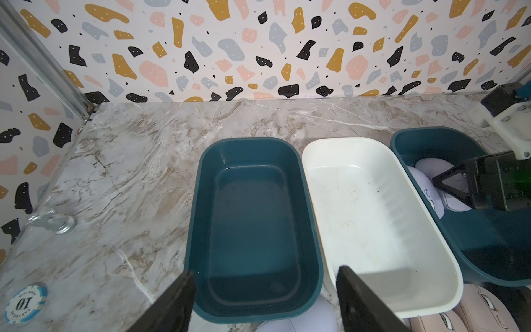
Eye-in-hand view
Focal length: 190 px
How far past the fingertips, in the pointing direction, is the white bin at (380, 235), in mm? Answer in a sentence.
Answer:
The gripper's remaining advance to be level with the white bin at (380, 235) is 166 mm.
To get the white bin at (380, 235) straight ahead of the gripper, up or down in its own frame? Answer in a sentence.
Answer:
In gripper coordinates, the vertical direction toward the white bin at (380, 235) is down.
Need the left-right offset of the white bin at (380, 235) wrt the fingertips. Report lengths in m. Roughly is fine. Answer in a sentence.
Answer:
I need to move sideways to line up with the white bin at (380, 235), and the move is 0.19 m to the right.
